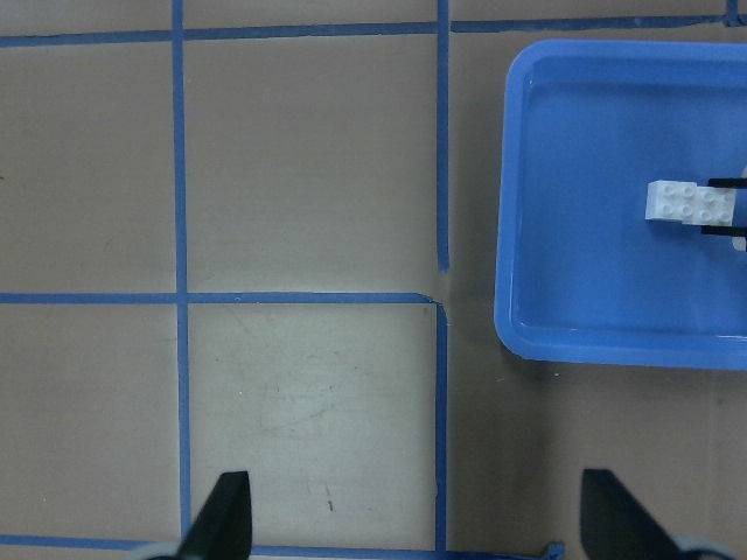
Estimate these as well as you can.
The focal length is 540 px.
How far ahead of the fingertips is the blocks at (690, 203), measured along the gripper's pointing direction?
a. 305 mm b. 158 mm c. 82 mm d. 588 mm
a
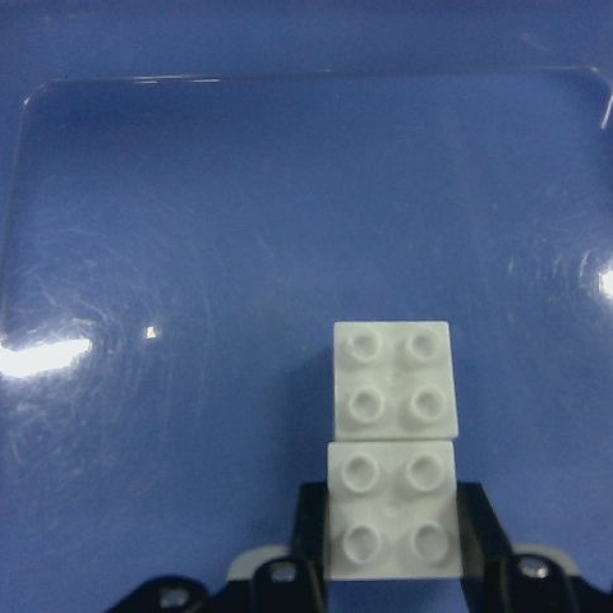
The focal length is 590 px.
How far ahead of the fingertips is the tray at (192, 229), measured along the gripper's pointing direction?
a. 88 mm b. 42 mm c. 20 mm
b
